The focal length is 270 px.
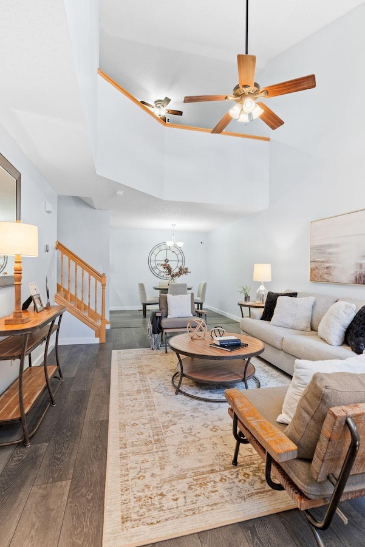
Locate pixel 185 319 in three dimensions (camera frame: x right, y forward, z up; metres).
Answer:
(0.05, 4.51, -0.77)

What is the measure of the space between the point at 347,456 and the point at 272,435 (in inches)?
12.5

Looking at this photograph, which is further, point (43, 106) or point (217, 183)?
point (217, 183)

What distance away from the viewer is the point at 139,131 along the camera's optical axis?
4292 millimetres

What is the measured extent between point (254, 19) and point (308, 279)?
4240 mm

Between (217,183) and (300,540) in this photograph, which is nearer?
(300,540)

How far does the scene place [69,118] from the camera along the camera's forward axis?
2380 millimetres

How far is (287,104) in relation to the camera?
483 centimetres

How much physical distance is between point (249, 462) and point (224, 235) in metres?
6.44

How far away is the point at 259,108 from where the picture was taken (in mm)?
2867

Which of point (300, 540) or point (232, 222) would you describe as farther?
point (232, 222)

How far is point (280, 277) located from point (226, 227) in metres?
2.93

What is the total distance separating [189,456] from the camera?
1.85 m

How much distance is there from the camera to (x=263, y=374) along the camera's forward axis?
330 centimetres

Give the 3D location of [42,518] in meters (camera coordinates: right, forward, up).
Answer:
(-0.71, 1.39, -1.25)

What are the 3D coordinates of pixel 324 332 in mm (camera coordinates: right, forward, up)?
(1592, 3039, -660)

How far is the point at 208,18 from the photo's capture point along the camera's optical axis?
444 cm

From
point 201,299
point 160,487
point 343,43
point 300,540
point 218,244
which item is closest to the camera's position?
point 300,540

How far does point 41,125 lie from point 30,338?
1.90 metres

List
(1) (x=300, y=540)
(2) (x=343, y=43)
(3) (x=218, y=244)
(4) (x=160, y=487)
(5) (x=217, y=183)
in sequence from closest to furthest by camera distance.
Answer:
(1) (x=300, y=540), (4) (x=160, y=487), (2) (x=343, y=43), (5) (x=217, y=183), (3) (x=218, y=244)

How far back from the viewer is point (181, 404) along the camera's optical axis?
256 centimetres

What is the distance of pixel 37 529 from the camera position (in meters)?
1.32

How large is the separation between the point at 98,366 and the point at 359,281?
349cm
